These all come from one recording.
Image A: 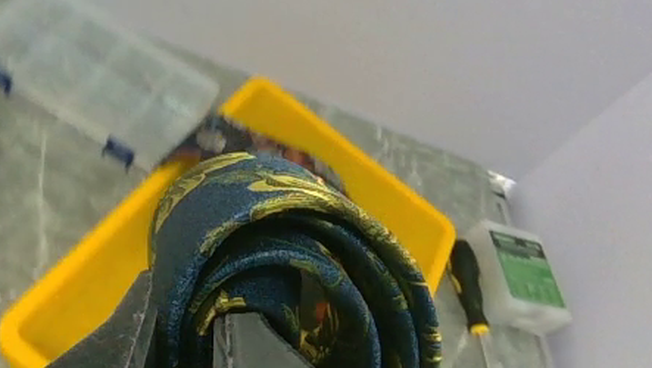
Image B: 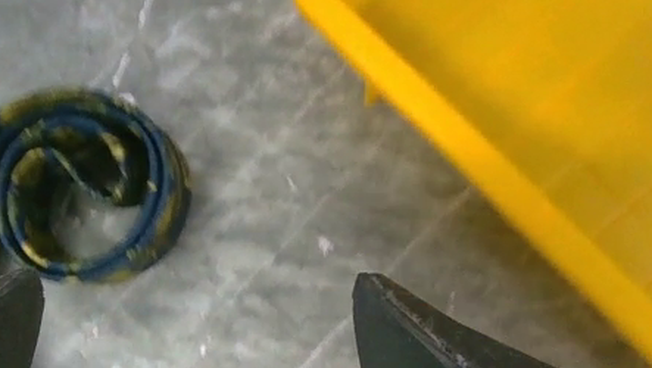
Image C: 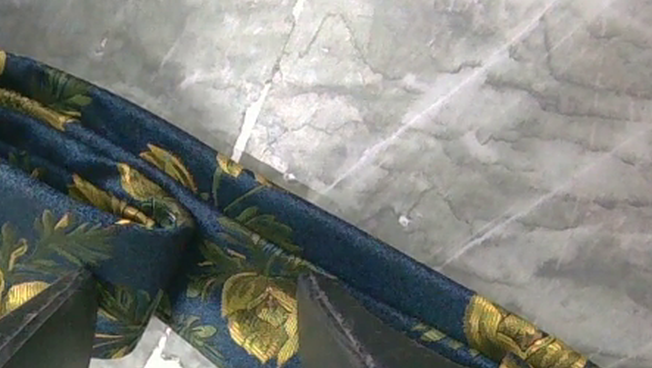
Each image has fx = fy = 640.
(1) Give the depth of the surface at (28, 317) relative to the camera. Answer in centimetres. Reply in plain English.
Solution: In camera coordinates, the surface at (28, 317) has a depth of 10.2 centimetres.
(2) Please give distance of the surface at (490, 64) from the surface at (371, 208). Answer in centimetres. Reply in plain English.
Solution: The surface at (490, 64) and the surface at (371, 208) sit about 3.9 centimetres from each other.
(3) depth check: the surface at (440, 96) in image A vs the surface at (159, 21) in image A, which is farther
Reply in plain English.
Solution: Of the surface at (440, 96) in image A and the surface at (159, 21) in image A, the more remote from the camera is the surface at (440, 96) in image A.
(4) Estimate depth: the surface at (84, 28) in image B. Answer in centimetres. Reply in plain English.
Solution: Relative to the camera, the surface at (84, 28) in image B sits at a depth of 29.5 centimetres.
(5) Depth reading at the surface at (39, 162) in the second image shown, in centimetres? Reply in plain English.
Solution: The surface at (39, 162) in the second image shown lies at roughly 25.3 centimetres from the camera.
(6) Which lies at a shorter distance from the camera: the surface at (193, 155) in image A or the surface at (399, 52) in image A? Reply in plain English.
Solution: Comparing the surface at (193, 155) in image A with the surface at (399, 52) in image A, the nearer to the camera is the surface at (193, 155) in image A.
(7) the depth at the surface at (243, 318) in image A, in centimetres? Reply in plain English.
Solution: From the lens, the surface at (243, 318) in image A is about 10.7 centimetres away.
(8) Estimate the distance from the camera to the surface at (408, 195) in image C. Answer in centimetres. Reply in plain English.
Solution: The camera is separated from the surface at (408, 195) in image C by 14.6 centimetres.
